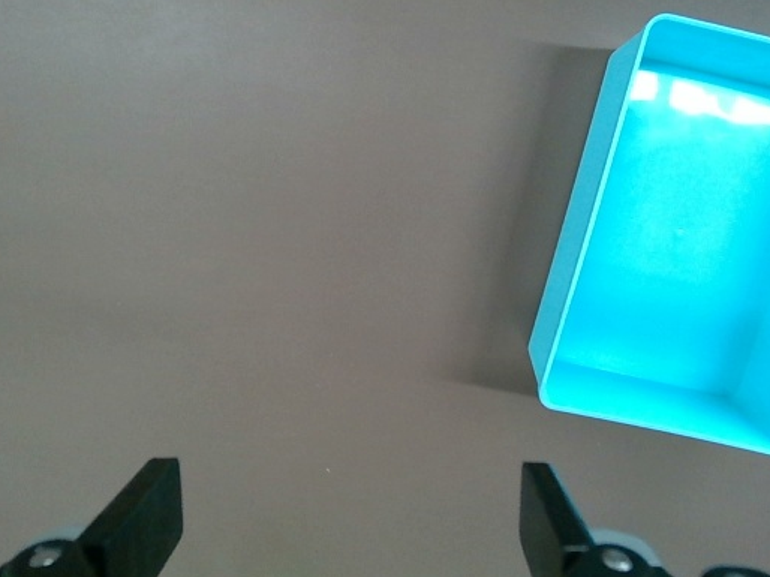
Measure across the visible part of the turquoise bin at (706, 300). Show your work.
Actual size ≈ 31.7 cm
Edge pixels: (673, 432), (767, 37)
Size in pixels = √((767 − 673)² + (432 − 37)²) = 406 px
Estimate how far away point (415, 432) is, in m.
0.60
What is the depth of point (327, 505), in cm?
62.6
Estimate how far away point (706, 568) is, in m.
0.64
